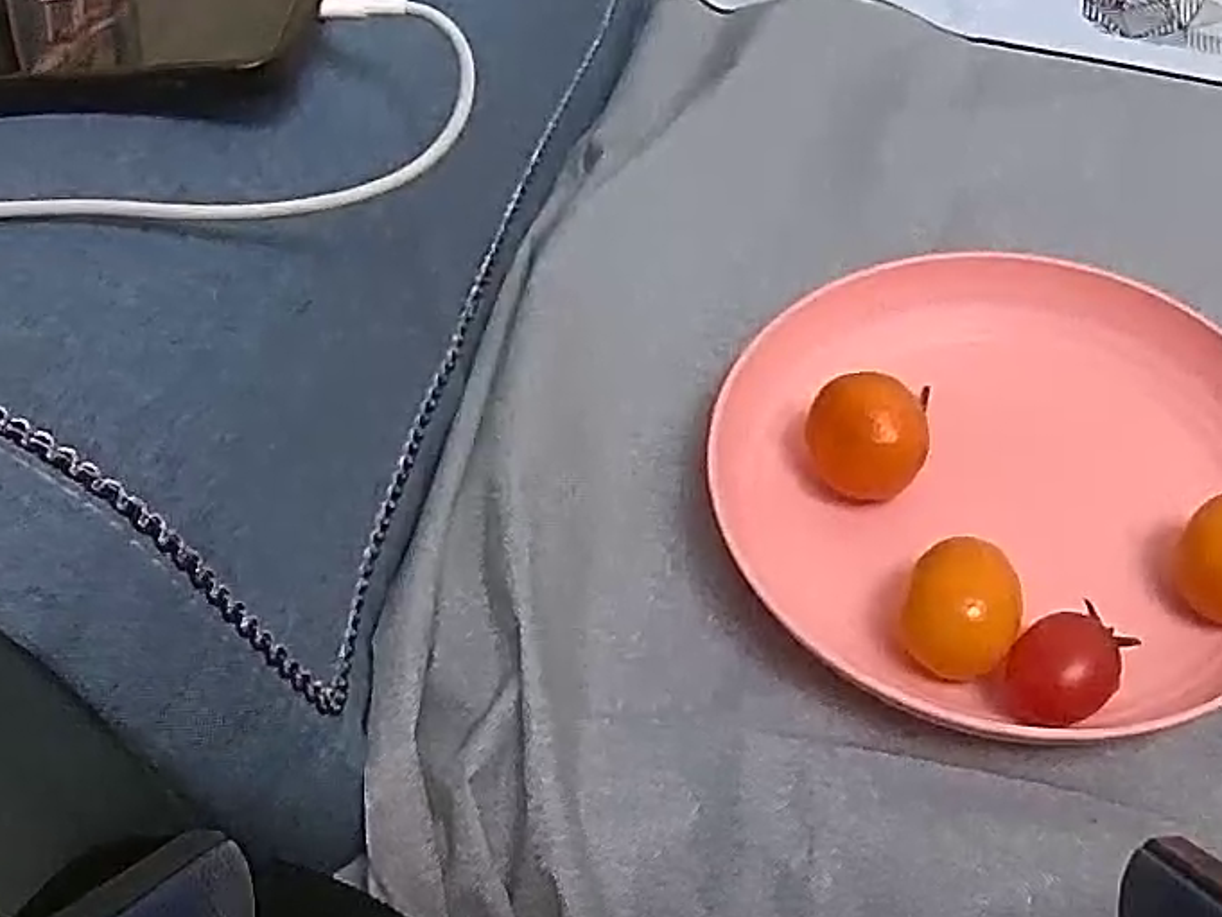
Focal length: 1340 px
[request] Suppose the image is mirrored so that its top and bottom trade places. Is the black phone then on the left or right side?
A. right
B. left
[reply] B
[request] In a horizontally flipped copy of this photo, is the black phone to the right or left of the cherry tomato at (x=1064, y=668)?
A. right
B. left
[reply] A
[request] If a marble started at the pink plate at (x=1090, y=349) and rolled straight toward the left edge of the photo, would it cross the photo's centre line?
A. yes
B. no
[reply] A
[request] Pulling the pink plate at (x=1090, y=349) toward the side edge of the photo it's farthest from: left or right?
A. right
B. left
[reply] B
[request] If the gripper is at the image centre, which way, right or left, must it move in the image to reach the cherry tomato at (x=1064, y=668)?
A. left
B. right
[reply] B
